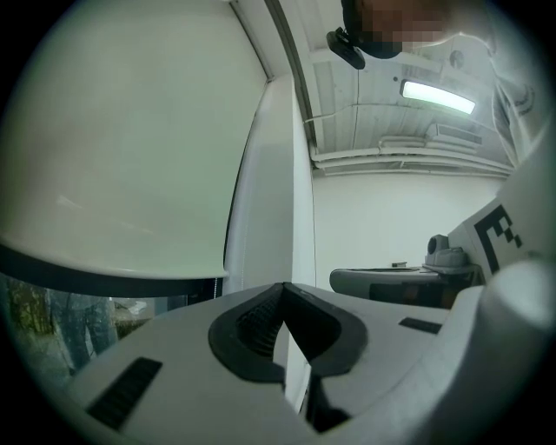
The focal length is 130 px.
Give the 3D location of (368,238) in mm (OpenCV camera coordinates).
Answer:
(1186, 227, 1529)

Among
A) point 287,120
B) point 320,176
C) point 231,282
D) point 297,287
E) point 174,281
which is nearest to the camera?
point 297,287

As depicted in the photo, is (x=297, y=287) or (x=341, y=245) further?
(x=341, y=245)

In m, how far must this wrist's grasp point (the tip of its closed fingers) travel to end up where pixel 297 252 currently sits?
0.284

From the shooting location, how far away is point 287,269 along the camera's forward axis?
32.3cm

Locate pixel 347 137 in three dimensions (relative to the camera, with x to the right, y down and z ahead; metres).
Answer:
(1.004, -1.220, 1.590)

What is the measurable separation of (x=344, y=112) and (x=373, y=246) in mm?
1749

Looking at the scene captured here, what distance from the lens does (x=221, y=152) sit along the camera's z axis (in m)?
0.364

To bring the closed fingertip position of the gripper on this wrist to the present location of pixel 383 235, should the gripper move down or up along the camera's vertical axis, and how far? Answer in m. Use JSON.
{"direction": "down", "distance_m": 0.140}

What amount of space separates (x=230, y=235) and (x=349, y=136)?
6.845ft

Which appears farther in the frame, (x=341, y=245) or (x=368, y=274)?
(x=341, y=245)

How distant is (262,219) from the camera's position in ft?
1.301

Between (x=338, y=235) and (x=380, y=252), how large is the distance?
1.993ft

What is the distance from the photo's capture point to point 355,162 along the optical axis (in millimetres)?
1595

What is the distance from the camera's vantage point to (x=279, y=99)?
610 millimetres

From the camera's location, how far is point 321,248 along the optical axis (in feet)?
5.591

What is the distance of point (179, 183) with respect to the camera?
0.235 m

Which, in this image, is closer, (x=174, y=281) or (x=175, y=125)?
(x=175, y=125)

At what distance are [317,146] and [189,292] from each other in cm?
193.7

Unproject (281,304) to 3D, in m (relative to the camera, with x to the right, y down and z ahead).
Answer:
(0.002, 0.069, 0.097)

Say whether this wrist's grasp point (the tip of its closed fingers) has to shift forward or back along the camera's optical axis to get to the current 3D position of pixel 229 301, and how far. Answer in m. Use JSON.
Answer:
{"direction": "back", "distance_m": 0.035}

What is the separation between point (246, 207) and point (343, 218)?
163.6cm

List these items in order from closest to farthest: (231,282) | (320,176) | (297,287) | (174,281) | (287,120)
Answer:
(297,287) → (174,281) → (231,282) → (287,120) → (320,176)

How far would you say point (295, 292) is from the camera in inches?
3.52

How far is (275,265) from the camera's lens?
1.109 feet

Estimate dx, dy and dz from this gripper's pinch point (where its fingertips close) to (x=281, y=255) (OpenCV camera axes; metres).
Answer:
(0.000, 0.036, 0.232)

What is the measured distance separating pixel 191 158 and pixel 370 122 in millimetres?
2110
